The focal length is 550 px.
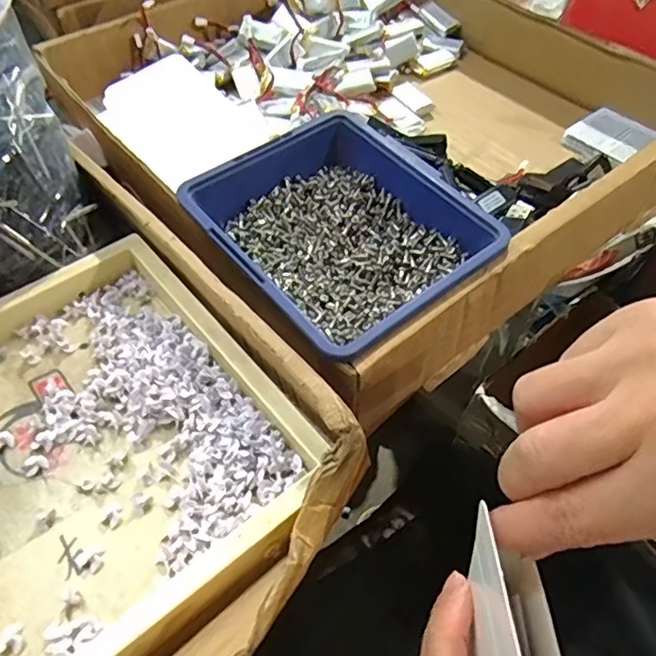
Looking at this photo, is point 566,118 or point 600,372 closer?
point 600,372

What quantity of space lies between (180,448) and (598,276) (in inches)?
28.44

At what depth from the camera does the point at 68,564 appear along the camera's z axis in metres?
0.23

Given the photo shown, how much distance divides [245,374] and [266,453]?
4.0 cm

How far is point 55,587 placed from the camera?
0.23m

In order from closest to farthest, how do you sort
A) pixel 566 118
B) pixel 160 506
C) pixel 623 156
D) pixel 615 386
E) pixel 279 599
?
pixel 615 386, pixel 279 599, pixel 160 506, pixel 623 156, pixel 566 118

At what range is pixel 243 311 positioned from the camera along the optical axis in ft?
0.85

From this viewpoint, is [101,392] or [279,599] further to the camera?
[101,392]

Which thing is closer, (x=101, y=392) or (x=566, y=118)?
(x=101, y=392)

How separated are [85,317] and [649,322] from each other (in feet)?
0.91

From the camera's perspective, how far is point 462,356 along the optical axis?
310mm

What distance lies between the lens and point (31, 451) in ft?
0.87

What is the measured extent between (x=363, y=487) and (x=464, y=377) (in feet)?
0.90

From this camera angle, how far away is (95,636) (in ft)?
0.70

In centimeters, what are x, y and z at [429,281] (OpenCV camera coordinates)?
(5.4, -2.5, 29.5)

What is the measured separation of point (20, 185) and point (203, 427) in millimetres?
164

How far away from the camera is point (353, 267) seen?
1.020 ft

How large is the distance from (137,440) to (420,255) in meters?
0.18

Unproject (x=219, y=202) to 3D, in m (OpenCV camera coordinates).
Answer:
(-0.061, -0.071, 0.313)

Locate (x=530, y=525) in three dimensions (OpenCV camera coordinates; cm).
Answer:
(6.9, 6.7, 18.7)

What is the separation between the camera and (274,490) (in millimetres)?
249

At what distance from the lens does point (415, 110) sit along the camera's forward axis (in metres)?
0.44

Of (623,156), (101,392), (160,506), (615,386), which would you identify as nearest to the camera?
(615,386)
